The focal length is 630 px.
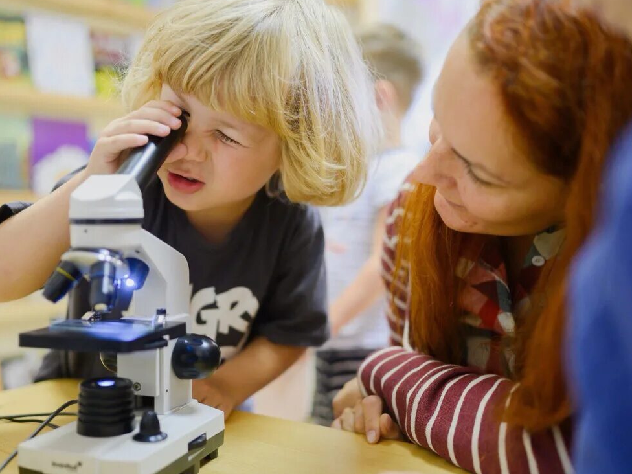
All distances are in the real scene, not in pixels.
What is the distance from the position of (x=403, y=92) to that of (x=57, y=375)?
4.73 feet

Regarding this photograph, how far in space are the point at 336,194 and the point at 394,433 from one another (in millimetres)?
446

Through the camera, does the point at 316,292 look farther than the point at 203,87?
Yes

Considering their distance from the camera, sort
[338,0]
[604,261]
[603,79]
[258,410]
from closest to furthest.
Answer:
[604,261]
[603,79]
[258,410]
[338,0]

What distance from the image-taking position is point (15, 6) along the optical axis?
2.25 meters

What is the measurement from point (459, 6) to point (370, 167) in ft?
4.98

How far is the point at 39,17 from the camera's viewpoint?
2281 mm

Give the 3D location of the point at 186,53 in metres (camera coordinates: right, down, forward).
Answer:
(-0.20, -0.28, 0.96)

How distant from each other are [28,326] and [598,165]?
7.16ft

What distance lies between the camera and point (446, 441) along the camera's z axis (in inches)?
30.1

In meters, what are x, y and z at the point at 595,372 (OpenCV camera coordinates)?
(0.17, 0.08, 0.39)

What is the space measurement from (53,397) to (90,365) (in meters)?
0.15

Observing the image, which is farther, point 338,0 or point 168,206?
point 338,0

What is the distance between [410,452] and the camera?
82 centimetres

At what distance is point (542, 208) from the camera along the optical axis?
75 centimetres

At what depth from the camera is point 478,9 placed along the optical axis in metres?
0.73

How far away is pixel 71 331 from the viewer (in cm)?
65

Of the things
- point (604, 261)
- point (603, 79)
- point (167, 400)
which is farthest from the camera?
point (167, 400)

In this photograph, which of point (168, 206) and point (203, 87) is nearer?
point (203, 87)

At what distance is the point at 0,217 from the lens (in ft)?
3.15

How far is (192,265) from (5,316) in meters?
1.37

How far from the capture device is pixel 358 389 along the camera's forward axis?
1039 millimetres

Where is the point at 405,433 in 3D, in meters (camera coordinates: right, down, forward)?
(0.12, 0.26, 0.85)
